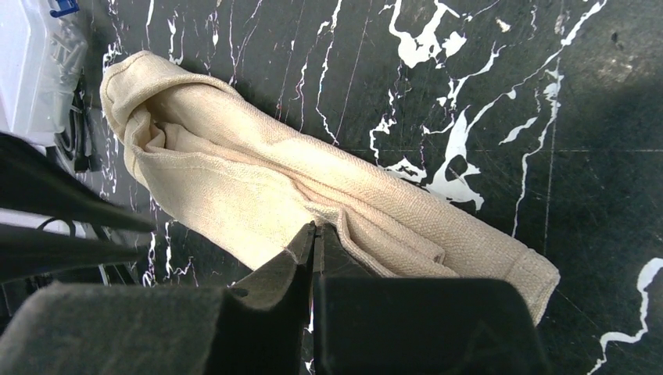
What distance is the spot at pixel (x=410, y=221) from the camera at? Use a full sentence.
The camera's distance to the spot at pixel (x=410, y=221) comes out to 12.3 centimetres.

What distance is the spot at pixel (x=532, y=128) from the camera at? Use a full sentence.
The camera's distance to the spot at pixel (x=532, y=128) comes out to 10.1 centimetres.

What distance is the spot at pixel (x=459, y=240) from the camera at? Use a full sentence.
The camera's distance to the spot at pixel (x=459, y=240) comes out to 11.2 centimetres.

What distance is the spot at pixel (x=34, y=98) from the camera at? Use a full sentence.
The camera's distance to the spot at pixel (x=34, y=98) comes out to 34.8 centimetres.

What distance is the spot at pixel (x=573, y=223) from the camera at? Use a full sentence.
The camera's distance to the spot at pixel (x=573, y=223) comes out to 9.8 centimetres.

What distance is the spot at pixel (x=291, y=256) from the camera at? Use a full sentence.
The camera's distance to the spot at pixel (x=291, y=256) comes out to 10.2 centimetres.

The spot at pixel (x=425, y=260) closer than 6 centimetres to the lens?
nope

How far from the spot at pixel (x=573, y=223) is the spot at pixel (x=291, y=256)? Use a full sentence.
The direct distance between the spot at pixel (x=291, y=256) and the spot at pixel (x=573, y=223) works out to 8.3 centimetres.

